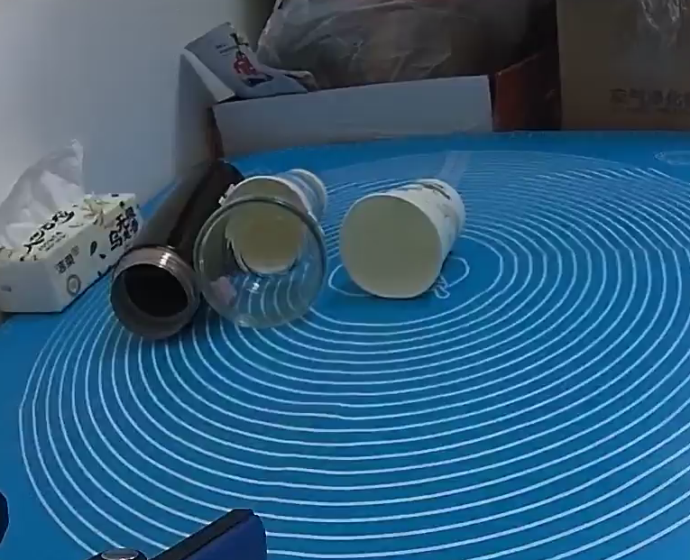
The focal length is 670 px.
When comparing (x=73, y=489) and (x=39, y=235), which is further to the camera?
(x=39, y=235)

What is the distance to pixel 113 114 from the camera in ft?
2.403

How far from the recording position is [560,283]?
425mm

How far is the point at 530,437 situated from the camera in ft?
0.989

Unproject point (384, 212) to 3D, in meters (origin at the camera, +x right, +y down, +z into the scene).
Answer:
(0.024, -0.043, 0.427)

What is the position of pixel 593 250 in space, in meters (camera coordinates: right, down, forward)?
(0.175, -0.023, 0.459)

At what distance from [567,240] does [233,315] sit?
9.78 inches

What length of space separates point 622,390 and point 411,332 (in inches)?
5.34

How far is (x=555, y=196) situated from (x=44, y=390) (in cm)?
44.0

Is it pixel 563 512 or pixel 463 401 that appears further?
pixel 463 401

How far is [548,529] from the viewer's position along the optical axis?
0.820 feet

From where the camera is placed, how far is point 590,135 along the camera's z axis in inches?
27.91

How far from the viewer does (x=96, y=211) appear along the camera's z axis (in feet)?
1.945

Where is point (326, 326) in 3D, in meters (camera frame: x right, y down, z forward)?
(-0.012, 0.030, 0.432)

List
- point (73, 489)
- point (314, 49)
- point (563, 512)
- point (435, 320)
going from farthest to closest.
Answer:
point (314, 49)
point (435, 320)
point (73, 489)
point (563, 512)

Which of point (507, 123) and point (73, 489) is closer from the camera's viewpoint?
point (73, 489)

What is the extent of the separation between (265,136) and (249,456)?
2.001 feet

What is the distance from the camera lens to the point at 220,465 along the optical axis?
331mm

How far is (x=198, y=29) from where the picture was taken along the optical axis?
0.887 meters

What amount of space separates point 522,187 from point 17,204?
1.500ft

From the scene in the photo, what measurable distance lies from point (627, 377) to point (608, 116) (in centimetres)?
54.2

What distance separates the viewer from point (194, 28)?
87.8 centimetres

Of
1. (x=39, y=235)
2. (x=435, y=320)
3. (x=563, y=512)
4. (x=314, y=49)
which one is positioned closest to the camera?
(x=563, y=512)
